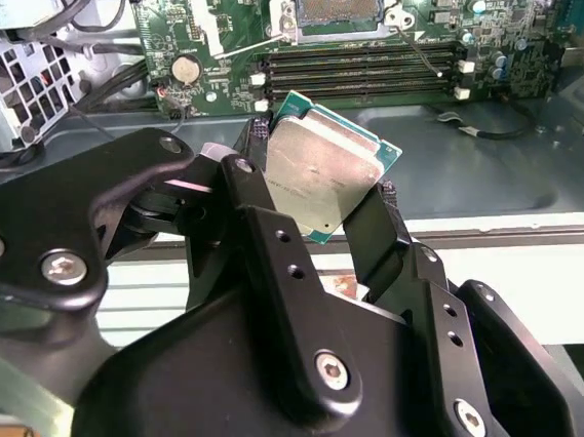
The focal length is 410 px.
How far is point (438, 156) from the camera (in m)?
0.265
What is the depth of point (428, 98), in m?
0.311
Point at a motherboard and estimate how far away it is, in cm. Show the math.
Pixel: (349, 26)
Endpoints: (139, 30), (579, 30)
Apparent size = 579 - 139 = 440 px
Physical size ≈ 30.3 cm
Depth = focal length · physical size / apparent size = 410 · 30.3 / 440 = 28.2 cm
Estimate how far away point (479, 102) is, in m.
0.311
